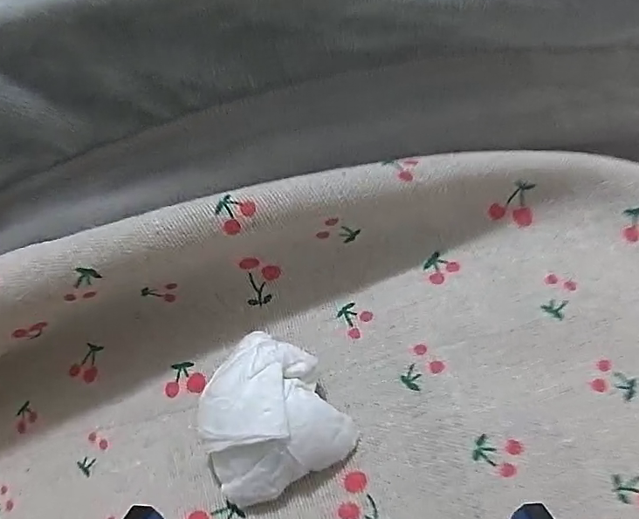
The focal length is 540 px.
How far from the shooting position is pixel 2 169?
5.64 inches

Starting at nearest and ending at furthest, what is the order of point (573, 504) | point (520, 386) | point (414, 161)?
1. point (573, 504)
2. point (520, 386)
3. point (414, 161)

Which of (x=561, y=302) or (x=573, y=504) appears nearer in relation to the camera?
(x=573, y=504)

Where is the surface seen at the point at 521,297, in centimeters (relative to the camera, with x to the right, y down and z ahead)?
(5.8, 1.0, 14.7)

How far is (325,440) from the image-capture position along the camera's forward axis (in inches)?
5.06

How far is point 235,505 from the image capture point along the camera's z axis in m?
0.135

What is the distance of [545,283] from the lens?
5.79 inches

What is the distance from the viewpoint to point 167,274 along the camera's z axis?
153 mm

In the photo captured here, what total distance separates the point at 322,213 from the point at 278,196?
0.013 metres

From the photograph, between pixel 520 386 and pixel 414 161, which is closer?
pixel 520 386

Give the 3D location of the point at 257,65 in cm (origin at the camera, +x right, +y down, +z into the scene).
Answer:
(-1.8, -5.6, 14.6)

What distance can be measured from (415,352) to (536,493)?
0.166 ft

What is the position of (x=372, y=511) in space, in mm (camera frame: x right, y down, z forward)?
(13, 64, 125)

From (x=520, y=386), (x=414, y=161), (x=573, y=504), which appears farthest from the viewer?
(x=414, y=161)

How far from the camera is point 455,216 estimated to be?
0.158 m

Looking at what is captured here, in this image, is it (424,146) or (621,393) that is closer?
(621,393)

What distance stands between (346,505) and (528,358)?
6.3cm

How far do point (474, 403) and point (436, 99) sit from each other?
0.295 ft

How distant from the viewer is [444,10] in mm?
141

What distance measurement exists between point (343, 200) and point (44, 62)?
0.318 ft

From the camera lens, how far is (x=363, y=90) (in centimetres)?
15.4

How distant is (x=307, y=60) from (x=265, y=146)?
2.8cm

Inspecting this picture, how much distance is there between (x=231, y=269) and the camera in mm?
161
